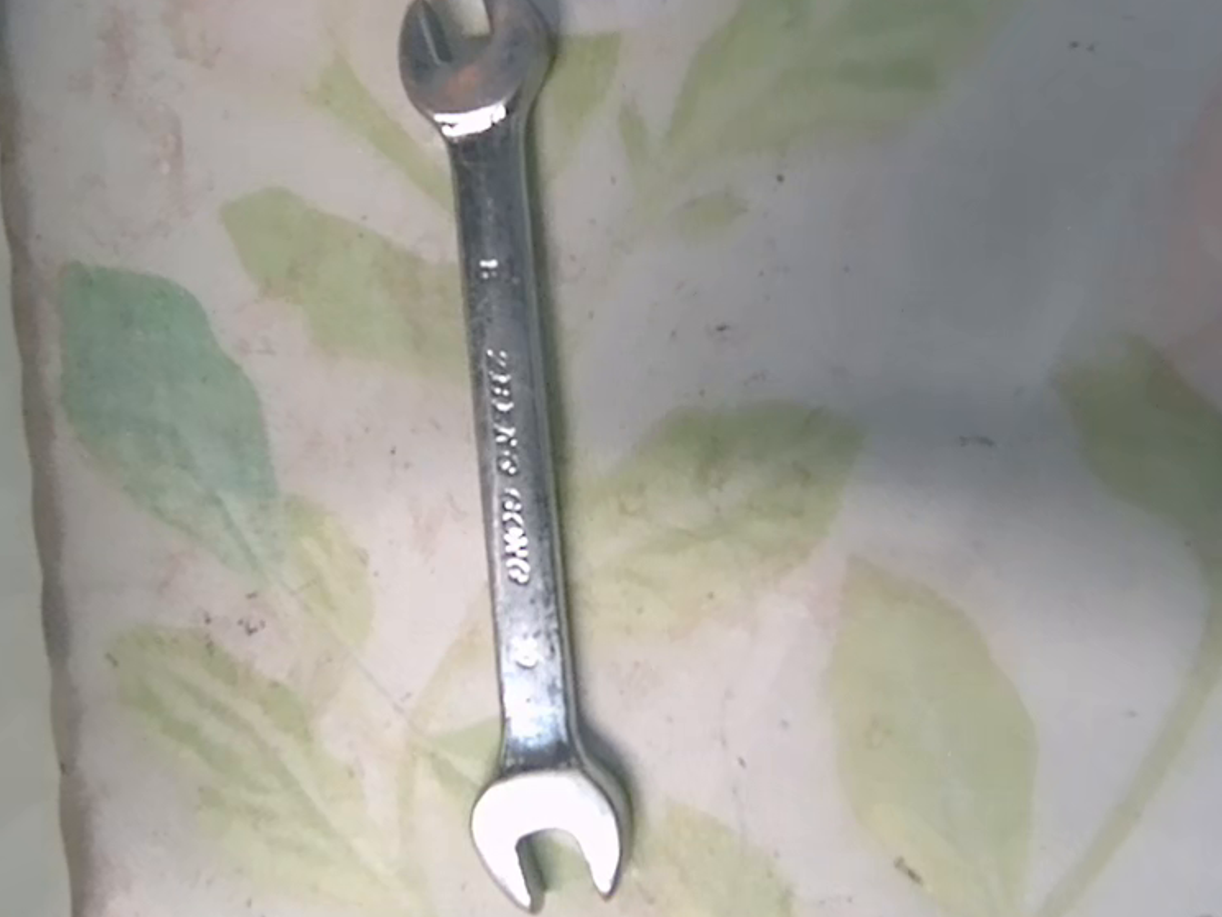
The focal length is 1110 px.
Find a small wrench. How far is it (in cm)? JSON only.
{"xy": [473, 86], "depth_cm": 14.8}
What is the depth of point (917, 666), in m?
0.148
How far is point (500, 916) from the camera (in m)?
0.169
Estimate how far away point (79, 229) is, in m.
0.171
